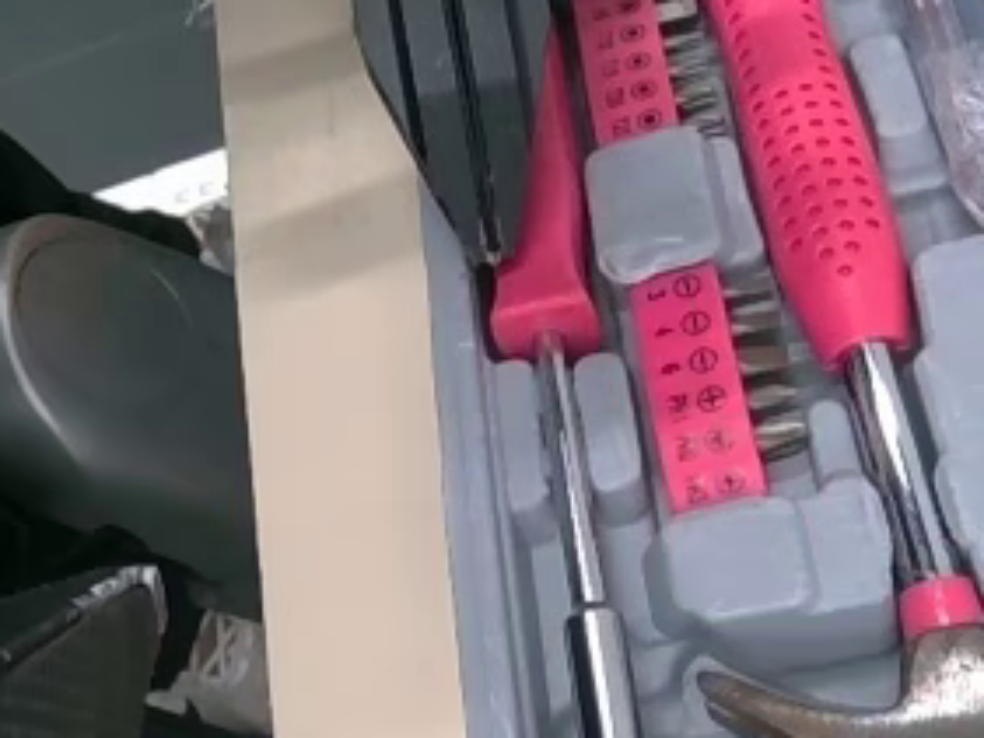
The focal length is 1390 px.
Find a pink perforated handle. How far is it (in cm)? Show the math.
Position in the image: (810, 152)
Opposite edges: (746, 156), (867, 123)
Span in the image = √((867 − 746)² + (156 − 123)²) = 125 px
Real span ≈ 2.2 cm
Depth = focal length × real span ÷ span in the image = 1390 × 2.2 ÷ 125 = 24.5 cm
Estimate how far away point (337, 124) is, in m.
0.29
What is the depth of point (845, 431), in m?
0.22
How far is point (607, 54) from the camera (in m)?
0.27
